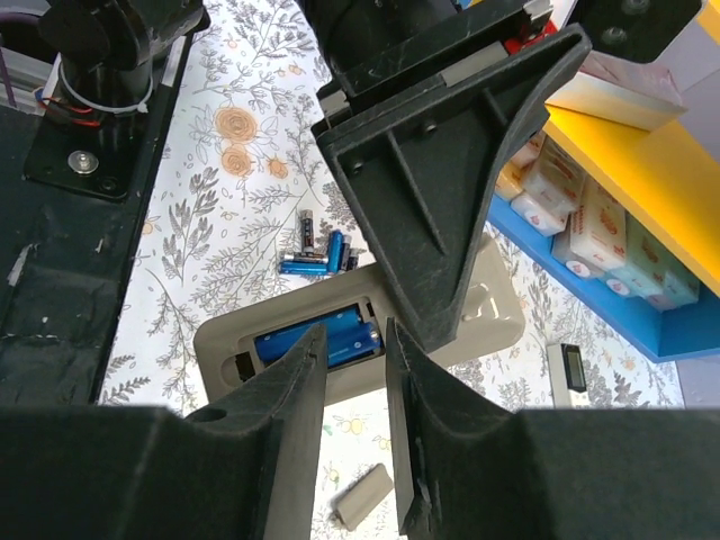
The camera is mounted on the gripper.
- Range to the point at (x=398, y=282)? Measure in centimetres. Return JSON.
- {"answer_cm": 16.1}
- Range to the point at (x=158, y=111)? Measure in centimetres. Return JSON.
- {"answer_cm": 38.5}
- Range to the point at (x=370, y=44)? Measure in centimetres. Return JSON.
- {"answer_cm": 17.0}
- Range to the point at (x=127, y=522)? Measure in centimetres. Return JSON.
- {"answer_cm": 2.9}
- Range to the point at (x=331, y=471)? Measure in centimetres. Return JSON.
- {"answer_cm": 35.4}
